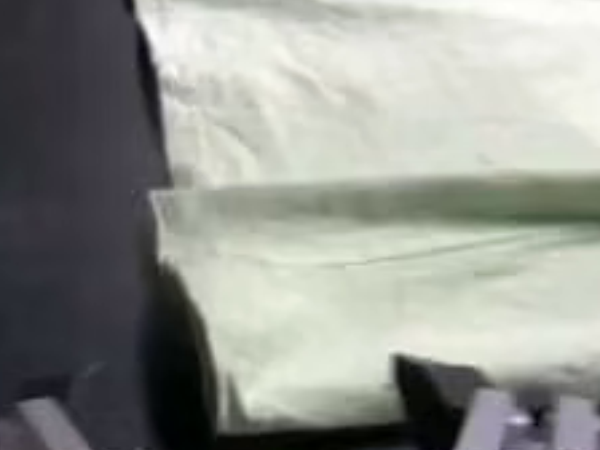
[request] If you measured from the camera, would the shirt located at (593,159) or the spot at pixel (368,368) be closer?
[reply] the spot at pixel (368,368)
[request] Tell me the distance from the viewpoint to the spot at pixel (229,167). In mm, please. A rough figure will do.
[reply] 340 millimeters
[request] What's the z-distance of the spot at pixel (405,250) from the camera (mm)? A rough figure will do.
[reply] 319 millimeters
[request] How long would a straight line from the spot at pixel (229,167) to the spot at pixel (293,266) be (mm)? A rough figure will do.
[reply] 56 millimeters
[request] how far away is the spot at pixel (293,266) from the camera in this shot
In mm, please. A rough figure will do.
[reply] 305 millimeters
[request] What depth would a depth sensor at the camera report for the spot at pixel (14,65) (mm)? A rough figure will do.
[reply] 380 millimeters
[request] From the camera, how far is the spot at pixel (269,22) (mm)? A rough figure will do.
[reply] 423 millimeters
